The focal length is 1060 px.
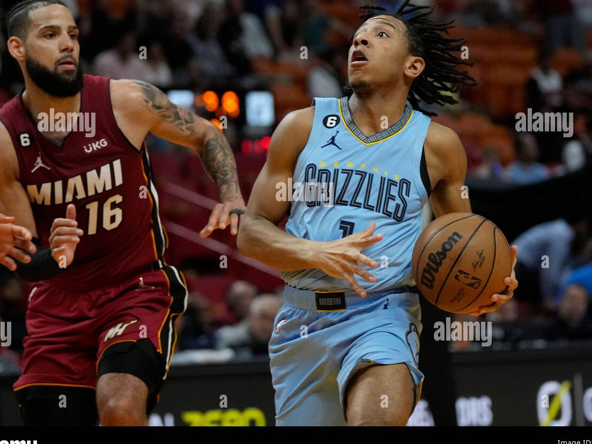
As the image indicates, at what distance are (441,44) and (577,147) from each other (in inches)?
351

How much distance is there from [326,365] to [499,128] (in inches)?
468

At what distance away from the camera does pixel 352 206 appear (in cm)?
478

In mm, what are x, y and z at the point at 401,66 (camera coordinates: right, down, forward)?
(499, -731, 5009)

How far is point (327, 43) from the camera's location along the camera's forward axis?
49.8 feet

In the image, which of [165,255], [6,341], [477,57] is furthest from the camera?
[477,57]

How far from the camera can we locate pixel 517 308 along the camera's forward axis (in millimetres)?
11313

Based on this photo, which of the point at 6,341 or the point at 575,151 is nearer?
the point at 6,341

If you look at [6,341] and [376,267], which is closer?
[376,267]

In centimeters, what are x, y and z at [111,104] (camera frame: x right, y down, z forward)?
(-90, -58, 522)

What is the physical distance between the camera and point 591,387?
8463 mm

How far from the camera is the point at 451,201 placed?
4.97 m

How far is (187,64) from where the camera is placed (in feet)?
41.7

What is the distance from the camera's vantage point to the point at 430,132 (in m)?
4.93

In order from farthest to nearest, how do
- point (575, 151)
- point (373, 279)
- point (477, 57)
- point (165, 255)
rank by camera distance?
point (477, 57)
point (575, 151)
point (165, 255)
point (373, 279)

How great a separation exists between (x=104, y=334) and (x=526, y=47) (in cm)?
1472

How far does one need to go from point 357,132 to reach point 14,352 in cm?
443

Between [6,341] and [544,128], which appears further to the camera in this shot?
[544,128]

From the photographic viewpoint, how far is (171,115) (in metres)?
5.33

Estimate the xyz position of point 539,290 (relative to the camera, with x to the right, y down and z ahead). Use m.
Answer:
(2.58, 0.72, 11.27)

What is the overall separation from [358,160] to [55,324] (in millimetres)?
1637

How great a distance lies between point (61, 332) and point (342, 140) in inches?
62.9

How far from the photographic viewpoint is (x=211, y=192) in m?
11.6
